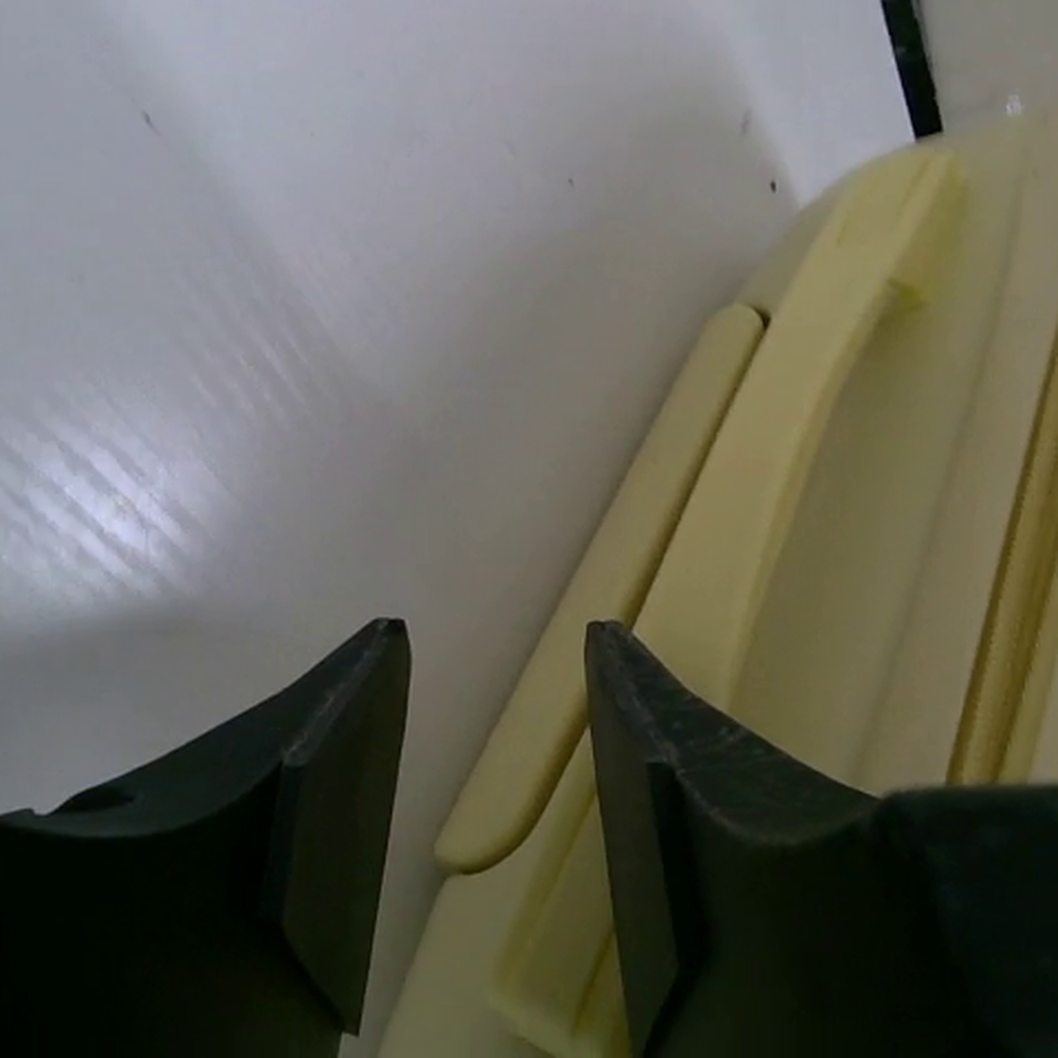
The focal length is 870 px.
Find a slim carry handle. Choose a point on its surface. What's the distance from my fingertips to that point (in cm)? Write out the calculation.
Where the fingertips would meet: pixel (494, 636), depth ≈ 14.9 cm
Slim carry handle: pixel (611, 587), depth ≈ 19.8 cm
Ahead = object depth − fingertip depth = 19.8 − 14.9 = 4.9 cm
Right of the fingertips ≈ 2.5 cm
Down from the fingertips ≈ -0.6 cm
Total distance = √(ahead² + right² + down²) = √(4.9² + 2.5² + (-0.6)²) = 5.5 cm
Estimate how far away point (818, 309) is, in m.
0.190
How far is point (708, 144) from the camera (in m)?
0.285
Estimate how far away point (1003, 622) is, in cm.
15.0
